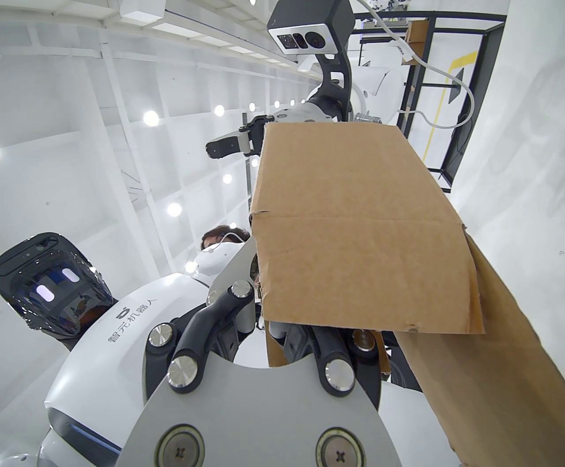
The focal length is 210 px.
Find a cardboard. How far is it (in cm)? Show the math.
Pixel: (362, 242)
Edge pixels: (252, 228), (462, 228)
Apparent size = 462 - 252 = 210 px
True size ≈ 7.2 cm
Distance from the camera = focal length * true size / apparent size = 210 * 7.2 / 210 = 7.2 cm
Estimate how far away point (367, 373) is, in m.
0.066
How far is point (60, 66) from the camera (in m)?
2.412
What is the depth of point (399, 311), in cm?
6.2
